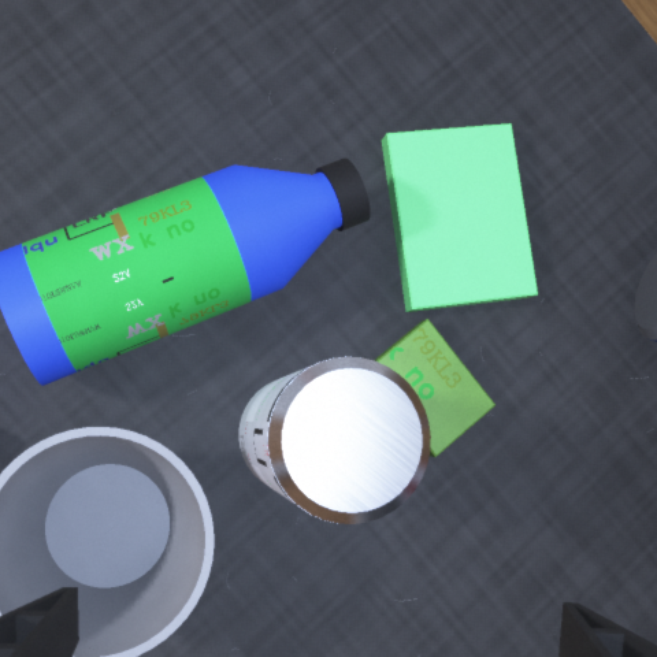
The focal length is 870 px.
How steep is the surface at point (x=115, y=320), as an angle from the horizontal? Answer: 39°
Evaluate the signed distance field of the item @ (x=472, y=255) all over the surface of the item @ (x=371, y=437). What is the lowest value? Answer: 0.052 m
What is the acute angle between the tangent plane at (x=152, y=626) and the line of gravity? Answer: 9°
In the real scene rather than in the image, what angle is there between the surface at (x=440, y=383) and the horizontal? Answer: 0°
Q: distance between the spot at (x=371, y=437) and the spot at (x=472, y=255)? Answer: 0.167 m
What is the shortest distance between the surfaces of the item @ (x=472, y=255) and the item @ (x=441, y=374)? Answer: 0.005 m
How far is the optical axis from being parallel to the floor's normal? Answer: 12°
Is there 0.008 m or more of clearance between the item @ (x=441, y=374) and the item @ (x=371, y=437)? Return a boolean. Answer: true
